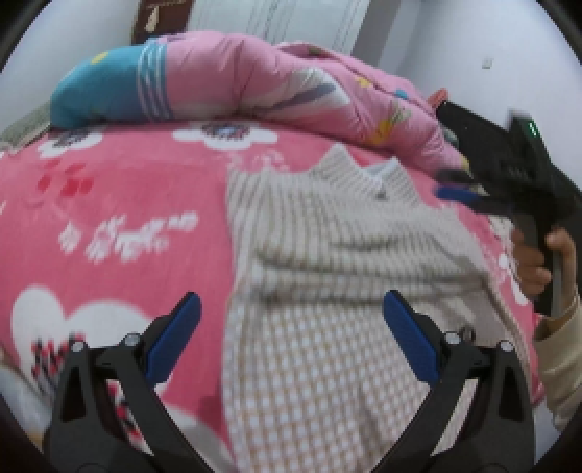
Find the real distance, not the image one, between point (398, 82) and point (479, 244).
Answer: Point (479, 244) lies at a distance from point (398, 82) of about 0.656 m.
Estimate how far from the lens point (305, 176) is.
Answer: From the viewpoint of this photo, point (305, 176) is 0.339 m away.
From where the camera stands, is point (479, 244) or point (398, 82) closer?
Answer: Out of point (479, 244) and point (398, 82), closest to the camera is point (479, 244).
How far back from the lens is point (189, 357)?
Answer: Point (189, 357) appears at a camera distance of 0.132 m.
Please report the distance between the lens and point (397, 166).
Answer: The image puts point (397, 166) at a depth of 0.409 m.
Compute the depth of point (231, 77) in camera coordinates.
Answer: The camera is separated from point (231, 77) by 0.443 m.
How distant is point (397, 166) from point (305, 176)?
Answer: Point (305, 176) and point (397, 166) sit about 0.212 m from each other.
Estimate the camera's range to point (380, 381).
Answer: The range from the camera to point (380, 381) is 0.132 m.
